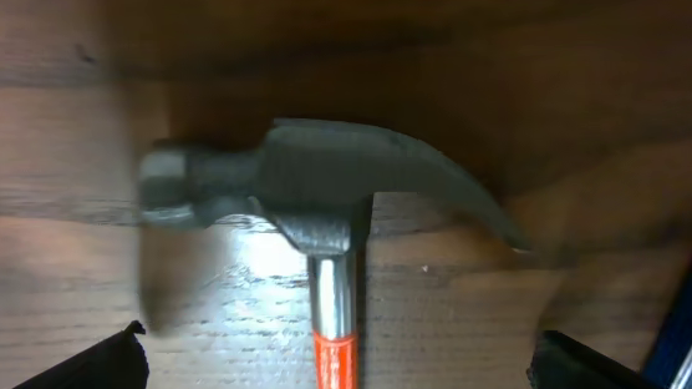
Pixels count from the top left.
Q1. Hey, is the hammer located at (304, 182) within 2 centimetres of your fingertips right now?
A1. no

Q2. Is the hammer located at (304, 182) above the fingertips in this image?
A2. yes

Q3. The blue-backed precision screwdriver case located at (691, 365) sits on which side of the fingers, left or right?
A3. right

